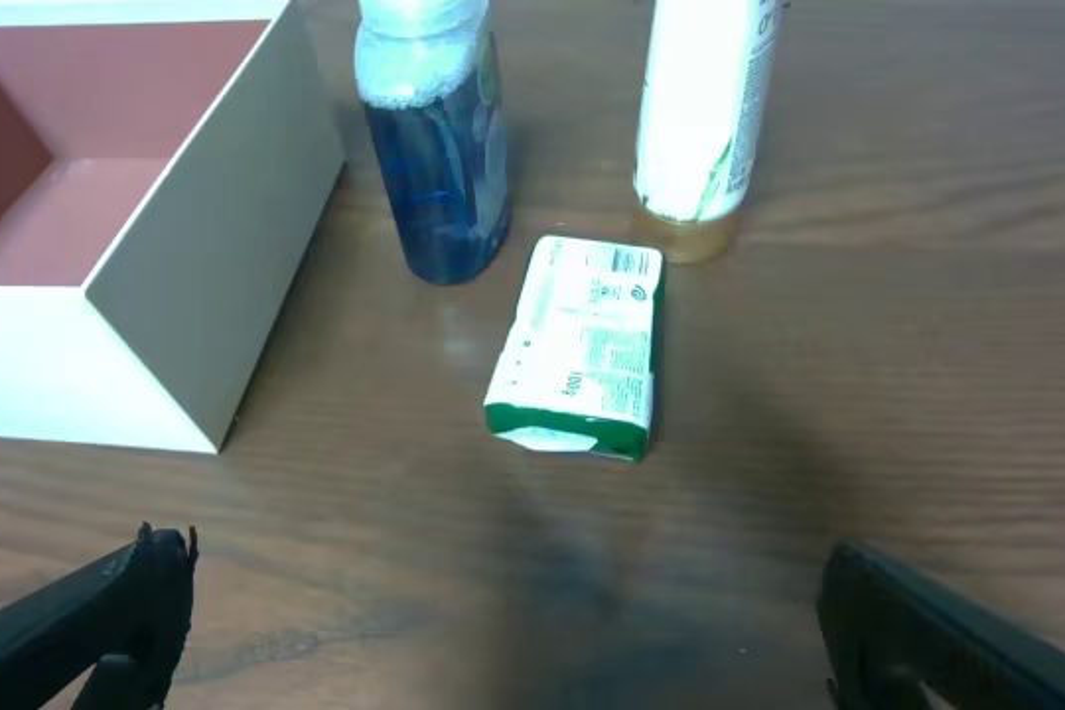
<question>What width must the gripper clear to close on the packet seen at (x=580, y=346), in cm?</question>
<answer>5.4 cm.</answer>
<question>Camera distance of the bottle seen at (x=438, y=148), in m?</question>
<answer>0.236 m.</answer>
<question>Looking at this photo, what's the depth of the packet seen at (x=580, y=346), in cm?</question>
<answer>22.8 cm.</answer>
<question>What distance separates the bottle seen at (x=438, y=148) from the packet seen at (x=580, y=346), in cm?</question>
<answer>8.9 cm.</answer>
